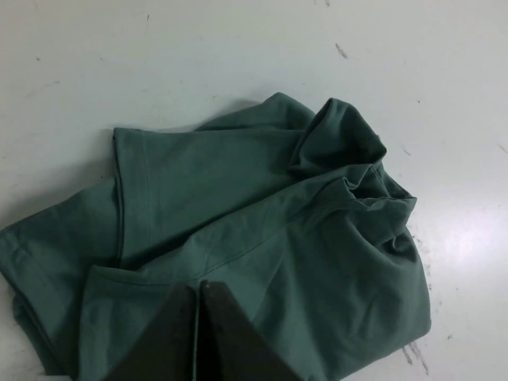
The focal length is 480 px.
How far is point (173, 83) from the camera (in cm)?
44.8
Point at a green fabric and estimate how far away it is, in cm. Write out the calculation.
Location: (256, 202)
Edge pixels: (15, 300), (409, 214)
Apparent size = sqrt((409 - 15)^2 + (300 - 214)^2) = 403 px
Actual size ≈ 31.8 cm
Depth = focal length * actual size / apparent size = 480 * 31.8 / 403 = 37.9 cm
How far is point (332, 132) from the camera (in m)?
0.41
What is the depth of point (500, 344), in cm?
51.4
